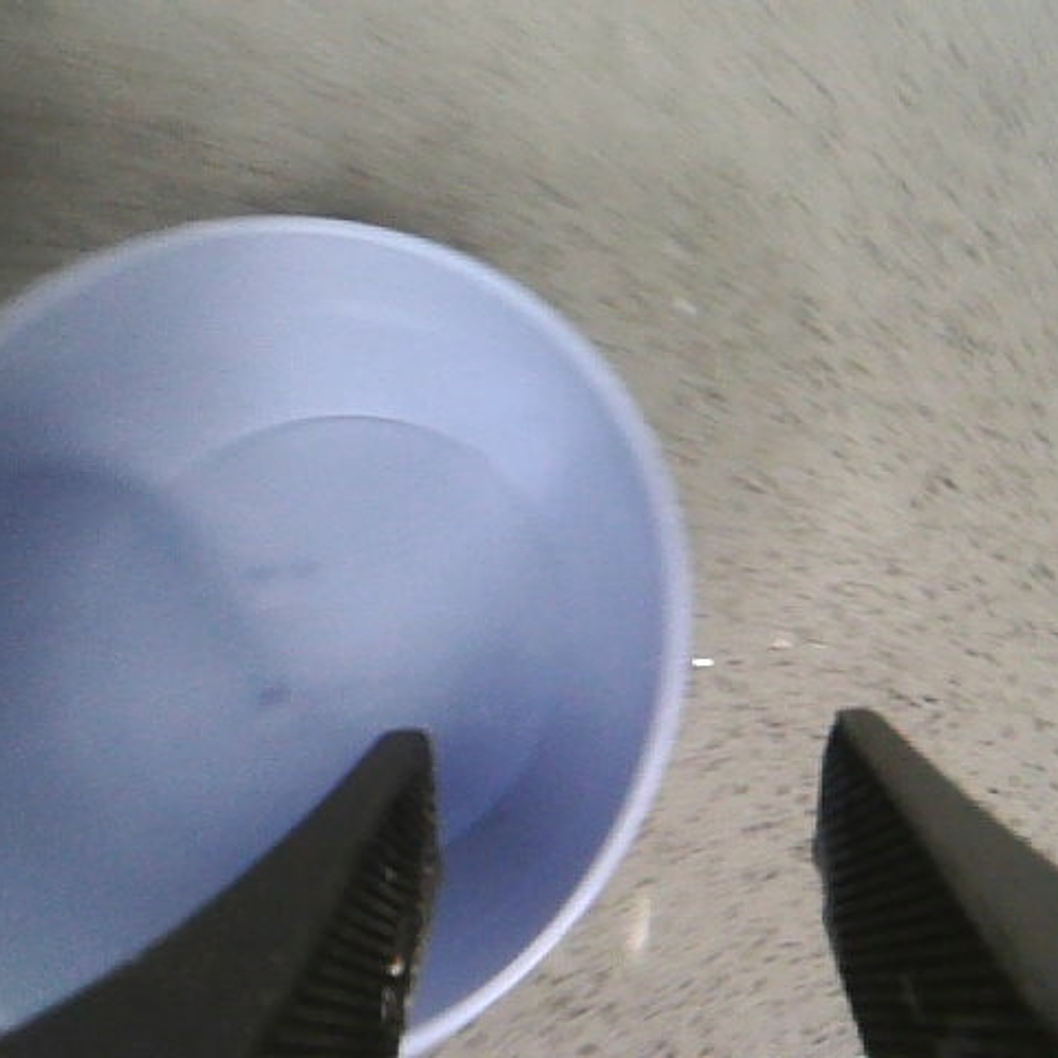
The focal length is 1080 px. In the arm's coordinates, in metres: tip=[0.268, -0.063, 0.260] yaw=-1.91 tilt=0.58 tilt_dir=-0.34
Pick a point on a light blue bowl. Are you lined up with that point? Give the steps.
Light blue bowl: at (285, 490)
Going straight down, the gripper lands at: (638, 778)
Error right in the picture ≈ -0.081 m
Error up in the picture ≈ 0.067 m
Picture right, in the arm's axes = (cos(yaw), sin(yaw)) = (cos(-1.91), sin(-1.91)) = (-0.333, -0.943)
Picture up, in the arm's axes = (-sin(yaw), cos(yaw)) = (0.943, -0.333)
Move = error right * picture right + error up * picture up = -0.081 * (-0.333, -0.943) + 0.067 * (0.943, -0.333) = (0.090, 0.054) m
New position = tip + move = (0.268, -0.063) + (0.090, 0.054) = (0.358, -0.009) m
Distance to move = sqrt(0.090^2 + 0.054^2) = 0.105 m
Lined up (within 0.02 m)? 0.105 >= 0.02, so no
